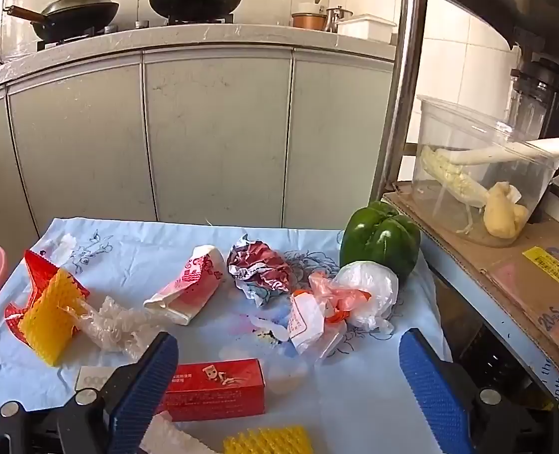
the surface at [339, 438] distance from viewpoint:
7.2 in
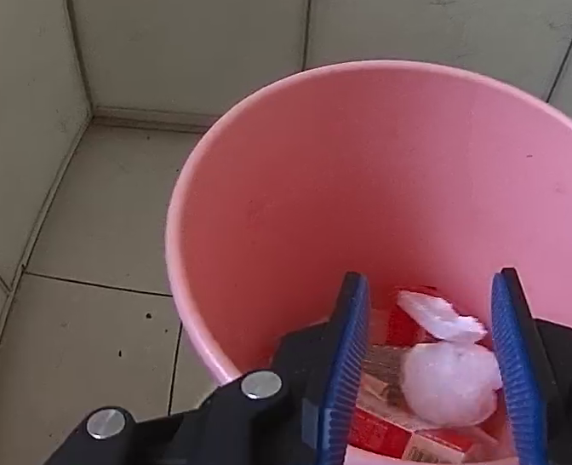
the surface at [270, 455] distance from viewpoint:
3.0 in
